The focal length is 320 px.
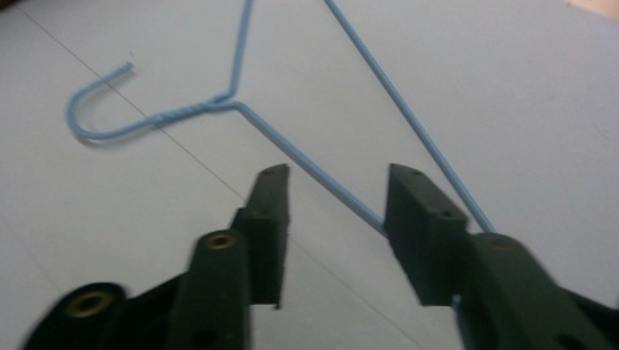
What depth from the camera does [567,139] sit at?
0.20 meters

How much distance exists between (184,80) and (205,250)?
180mm

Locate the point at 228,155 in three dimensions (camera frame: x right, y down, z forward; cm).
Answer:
(-4.8, -1.1, 19.0)

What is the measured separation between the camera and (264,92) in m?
0.21

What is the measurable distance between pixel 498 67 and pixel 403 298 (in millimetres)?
180

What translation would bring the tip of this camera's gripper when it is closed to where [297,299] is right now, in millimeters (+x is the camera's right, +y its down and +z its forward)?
(-15, 54, 41)

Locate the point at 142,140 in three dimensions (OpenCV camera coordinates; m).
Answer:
(-0.102, -0.021, 0.193)

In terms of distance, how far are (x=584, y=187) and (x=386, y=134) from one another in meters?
0.12

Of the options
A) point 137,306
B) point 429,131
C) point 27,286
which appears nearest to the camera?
point 137,306

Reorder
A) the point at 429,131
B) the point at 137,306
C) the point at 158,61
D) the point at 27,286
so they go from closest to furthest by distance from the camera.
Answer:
the point at 137,306 < the point at 27,286 < the point at 429,131 < the point at 158,61

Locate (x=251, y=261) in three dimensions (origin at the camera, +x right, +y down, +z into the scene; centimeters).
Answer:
(-1.4, 2.1, 7.6)

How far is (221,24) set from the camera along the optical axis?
0.799 ft

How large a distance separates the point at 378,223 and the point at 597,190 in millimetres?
133

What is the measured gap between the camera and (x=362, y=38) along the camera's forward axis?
0.24m

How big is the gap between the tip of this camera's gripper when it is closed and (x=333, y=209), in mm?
65

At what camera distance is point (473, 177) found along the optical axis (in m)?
0.19

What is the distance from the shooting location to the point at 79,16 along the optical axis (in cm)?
24.4

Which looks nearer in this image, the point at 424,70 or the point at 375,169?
the point at 375,169

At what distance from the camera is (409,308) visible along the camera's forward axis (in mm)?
153

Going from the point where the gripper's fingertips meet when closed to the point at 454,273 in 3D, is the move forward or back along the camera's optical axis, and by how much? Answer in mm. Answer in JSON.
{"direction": "back", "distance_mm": 38}

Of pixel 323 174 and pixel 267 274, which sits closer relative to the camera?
pixel 267 274

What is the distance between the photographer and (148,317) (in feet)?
0.20

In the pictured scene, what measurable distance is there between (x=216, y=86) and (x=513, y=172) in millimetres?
195

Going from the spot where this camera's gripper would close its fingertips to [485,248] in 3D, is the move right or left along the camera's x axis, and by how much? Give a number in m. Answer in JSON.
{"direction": "right", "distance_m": 0.029}

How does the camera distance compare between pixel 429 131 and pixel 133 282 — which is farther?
pixel 429 131

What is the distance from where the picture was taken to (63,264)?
0.16m

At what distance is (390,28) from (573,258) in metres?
0.19
